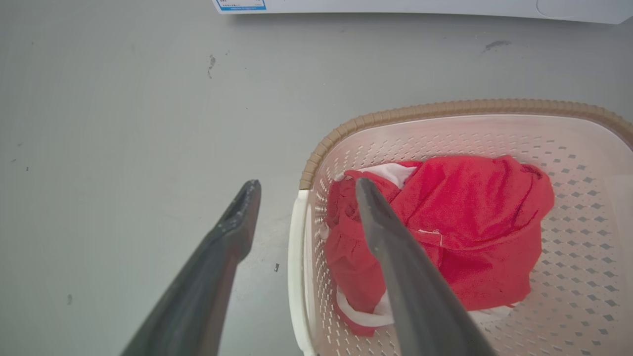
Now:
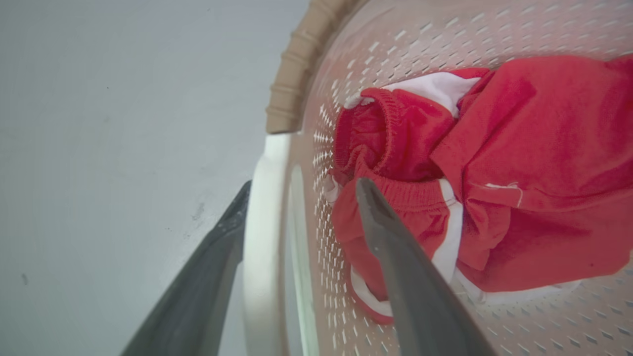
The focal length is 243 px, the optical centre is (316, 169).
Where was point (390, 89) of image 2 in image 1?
[362, 171]
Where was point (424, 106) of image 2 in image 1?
[381, 182]
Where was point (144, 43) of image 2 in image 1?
[199, 128]
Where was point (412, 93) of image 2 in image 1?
[374, 174]
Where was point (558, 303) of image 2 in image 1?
[494, 332]
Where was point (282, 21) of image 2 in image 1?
[295, 122]
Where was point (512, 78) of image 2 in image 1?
[438, 167]
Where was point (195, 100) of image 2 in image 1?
[229, 169]
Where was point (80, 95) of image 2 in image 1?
[142, 159]
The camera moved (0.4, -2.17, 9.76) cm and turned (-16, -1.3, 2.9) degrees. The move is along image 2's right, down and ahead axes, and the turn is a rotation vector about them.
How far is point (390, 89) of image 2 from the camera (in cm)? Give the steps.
Match in image 1: (362, 171)
Lens distortion: small
Corrected for the turn = (362, 171) rotated by (16, 1.3, -2.9) degrees = (368, 99)
Parallax in x = 368 − 390 = -22 px
Pixels from centre = 368 − 316 = 52 px
Depth = (focal length × move right − pixels from centre × move ahead) / parallax = (243 × 0.4 − 52 × 9.76) / (-22) = (97.2 − 507.52) / (-22) = -410.32 / (-22) = 18.7 cm
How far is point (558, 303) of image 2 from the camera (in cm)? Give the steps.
Match in image 1: (494, 332)
Lens distortion: too large to triangulate
Depth ≈ 19.5 cm
